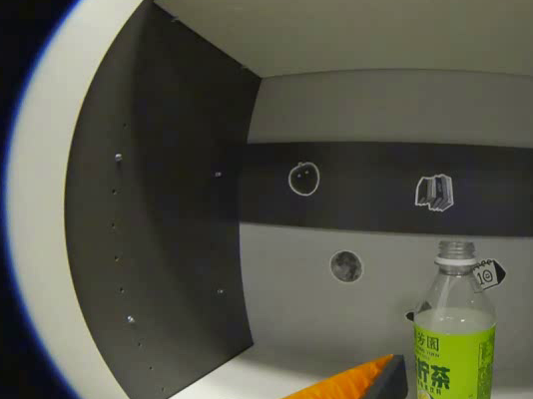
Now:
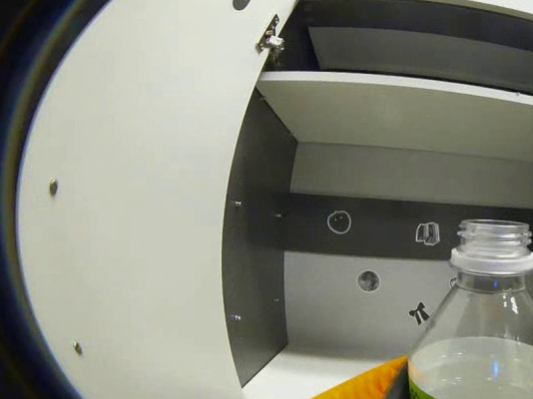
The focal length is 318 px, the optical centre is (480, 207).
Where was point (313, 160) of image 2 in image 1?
[279, 98]
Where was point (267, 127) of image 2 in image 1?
[191, 58]
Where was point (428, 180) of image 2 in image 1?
[438, 111]
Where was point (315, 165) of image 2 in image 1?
[281, 104]
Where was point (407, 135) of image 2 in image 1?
[394, 39]
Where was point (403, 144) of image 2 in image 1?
[396, 59]
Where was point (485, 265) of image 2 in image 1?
moved
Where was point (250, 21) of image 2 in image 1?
out of view
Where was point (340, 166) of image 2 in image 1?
[311, 100]
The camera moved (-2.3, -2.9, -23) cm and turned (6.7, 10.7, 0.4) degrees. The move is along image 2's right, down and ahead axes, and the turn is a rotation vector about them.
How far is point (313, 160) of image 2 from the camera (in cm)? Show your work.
Same point in image 1: (279, 98)
Lens distortion: too large to triangulate
Depth by eye ≈ 53.6 cm
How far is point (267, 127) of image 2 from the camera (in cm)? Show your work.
Same point in image 1: (191, 58)
Lens distortion: too large to triangulate
Depth by eye ≈ 37.3 cm
